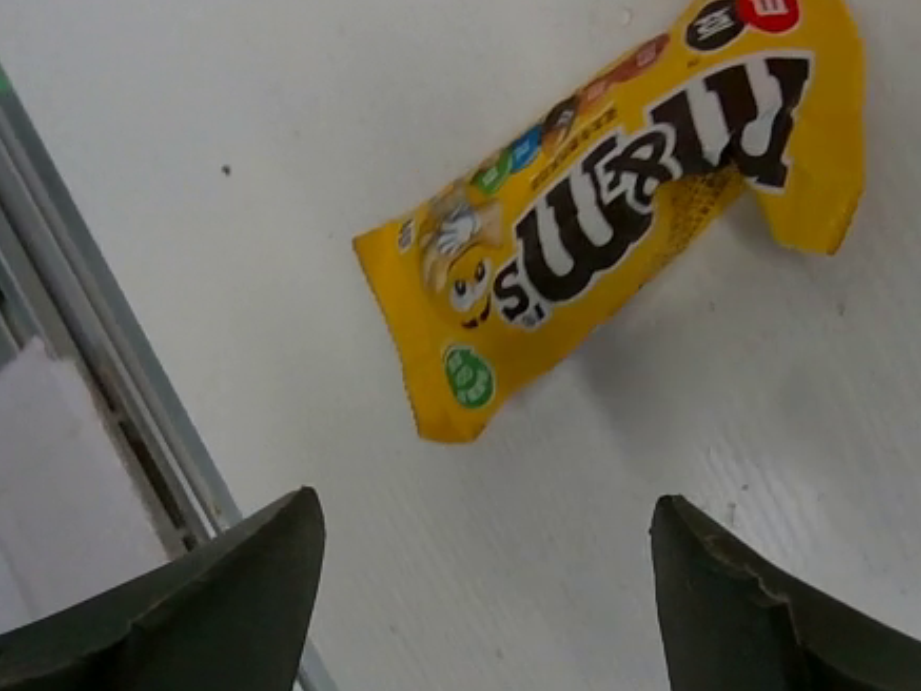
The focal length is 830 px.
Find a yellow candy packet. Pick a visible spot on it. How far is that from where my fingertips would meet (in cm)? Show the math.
Where the fingertips would meet: pixel (486, 513), depth ≈ 14.9 cm
Yellow candy packet: pixel (500, 272), depth ≈ 18.5 cm
Ahead = object depth − fingertip depth = 18.5 − 14.9 = 3.6 cm
Right of the fingertips ≈ 0.2 cm
Down from the fingertips ≈ -5.0 cm
Straight-line distance = √(ahead² + right² + down²) = √(3.6² + 0.2² + (-5.0)²) = 6.2 cm
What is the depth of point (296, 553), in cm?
13.2
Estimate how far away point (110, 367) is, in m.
0.298
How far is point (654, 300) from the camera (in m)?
0.200
